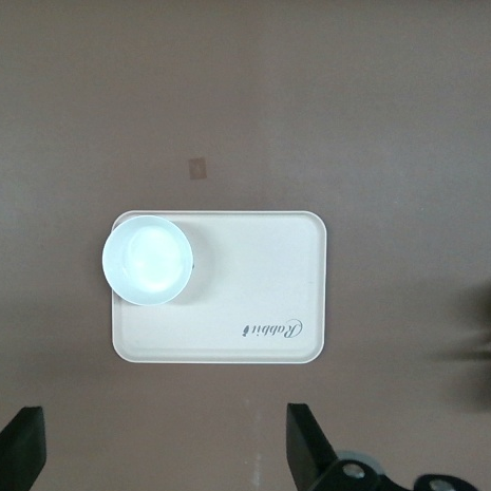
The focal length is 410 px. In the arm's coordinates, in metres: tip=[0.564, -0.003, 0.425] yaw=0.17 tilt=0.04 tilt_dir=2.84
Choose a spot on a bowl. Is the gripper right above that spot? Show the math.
Bowl: pixel (146, 250)
Where the gripper would land: (196, 279)
Error right in the picture ≈ -0.069 m
Error up in the picture ≈ 0.044 m
Picture right, in the arm's axes = (cos(yaw), sin(yaw)) = (cos(0.17), sin(0.17)) = (0.986, 0.169)
Picture up, in the arm's axes = (-sin(yaw), cos(yaw)) = (-0.169, 0.986)
Move = error right × picture right + error up × picture up = -0.069 × (0.986, 0.169) + 0.044 × (-0.169, 0.986) = (-0.075, 0.032) m
Goal = tip + move = (0.564, -0.003) + (-0.075, 0.032) = (0.489, 0.029) m
Distance to move = √((-0.075)² + 0.032²) = 0.082 m
Lined up (within 0.02 m)? 0.082 ≥ 0.02, so no
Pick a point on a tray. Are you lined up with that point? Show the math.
Tray: pixel (249, 306)
Where the gripper would land: (196, 279)
Error right in the picture ≈ 0.075 m
Error up in the picture ≈ -0.041 m
Picture right, in the arm's axes = (cos(yaw), sin(yaw)) = (cos(0.17), sin(0.17)) = (0.986, 0.169)
Picture up, in the arm's axes = (-sin(yaw), cos(yaw)) = (-0.169, 0.986)
Move = error right × picture right + error up × picture up = 0.075 × (0.986, 0.169) + (-0.041) × (-0.169, 0.986) = (0.081, -0.028) m
Goal = tip + move = (0.564, -0.003) + (0.081, -0.028) = (0.645, -0.031) m
Distance to move = √(0.081² + (-0.028)²) = 0.086 m
Lined up (within 0.02 m)? 0.086 ≥ 0.02, so no
